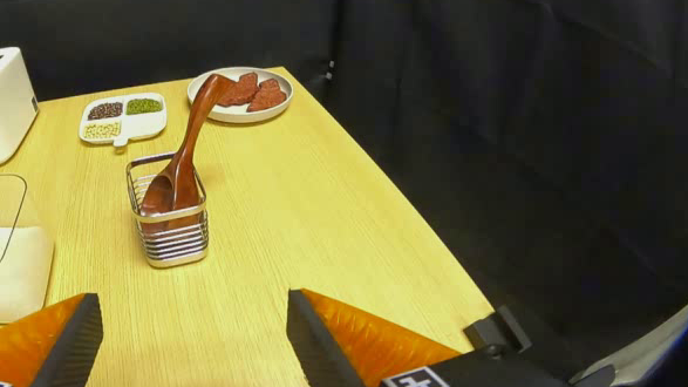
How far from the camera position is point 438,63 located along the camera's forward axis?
80.3 centimetres

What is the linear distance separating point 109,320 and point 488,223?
30.70 inches

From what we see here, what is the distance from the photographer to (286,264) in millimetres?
413

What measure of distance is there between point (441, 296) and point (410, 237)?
10.0cm

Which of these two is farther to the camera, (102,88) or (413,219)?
(102,88)

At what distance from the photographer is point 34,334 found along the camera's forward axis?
8.6cm

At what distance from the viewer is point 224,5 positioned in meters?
0.76

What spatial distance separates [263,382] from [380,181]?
348mm

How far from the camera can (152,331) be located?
312 millimetres

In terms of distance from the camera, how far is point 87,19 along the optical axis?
592 millimetres

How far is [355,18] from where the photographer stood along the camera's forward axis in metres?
0.93

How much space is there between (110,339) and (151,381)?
6.7cm

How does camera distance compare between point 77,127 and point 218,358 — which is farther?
point 77,127

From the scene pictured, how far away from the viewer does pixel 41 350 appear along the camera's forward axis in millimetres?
80

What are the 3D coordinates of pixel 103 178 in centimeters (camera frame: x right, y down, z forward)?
(-33.6, -1.6, 45.5)

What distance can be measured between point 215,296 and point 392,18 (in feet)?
2.65

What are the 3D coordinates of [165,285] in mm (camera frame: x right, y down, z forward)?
(-176, 116, 356)

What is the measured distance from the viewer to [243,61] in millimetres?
897

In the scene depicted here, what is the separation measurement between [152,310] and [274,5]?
845 millimetres

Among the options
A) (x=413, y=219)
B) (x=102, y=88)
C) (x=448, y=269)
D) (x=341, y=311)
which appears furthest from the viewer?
(x=102, y=88)

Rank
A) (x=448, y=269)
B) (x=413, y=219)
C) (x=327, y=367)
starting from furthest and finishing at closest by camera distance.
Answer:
(x=413, y=219), (x=448, y=269), (x=327, y=367)

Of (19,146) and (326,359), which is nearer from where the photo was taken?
(326,359)

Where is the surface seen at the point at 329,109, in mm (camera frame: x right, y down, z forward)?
(-37, -289, 1147)
